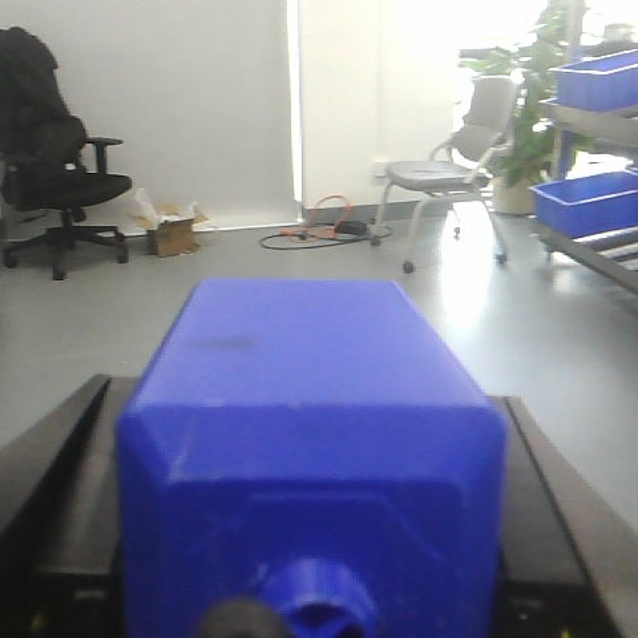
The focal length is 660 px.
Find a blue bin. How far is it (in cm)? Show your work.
Location: (310, 448)
Edges: (117, 458), (503, 458)
Span in the image = 503 - 117 = 386 px
Physical span ≈ 4.2 cm
Distance from the camera = focal length * physical span / span in the image = 660 * 4.2 / 386 = 7.2 cm
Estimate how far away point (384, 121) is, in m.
3.594
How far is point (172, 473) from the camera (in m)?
0.067
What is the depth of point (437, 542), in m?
0.068
